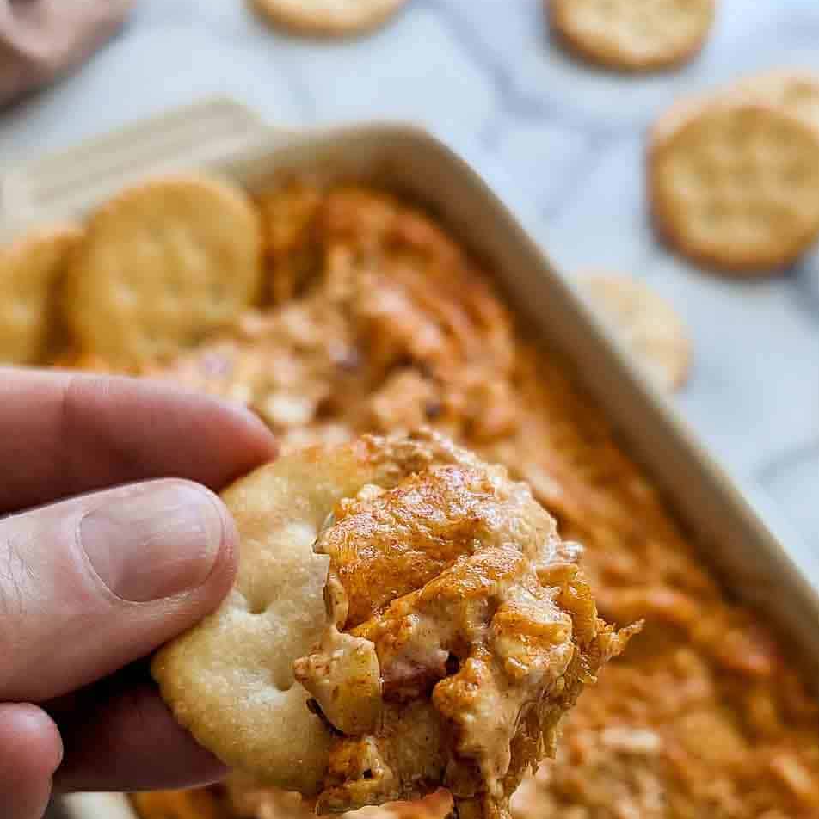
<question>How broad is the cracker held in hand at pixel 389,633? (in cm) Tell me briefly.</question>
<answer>4 cm or so.</answer>
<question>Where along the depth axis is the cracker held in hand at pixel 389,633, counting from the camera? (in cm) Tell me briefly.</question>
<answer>26 cm or so.</answer>
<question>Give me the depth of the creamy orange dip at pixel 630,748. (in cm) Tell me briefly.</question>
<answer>It's about 35 cm away.</answer>
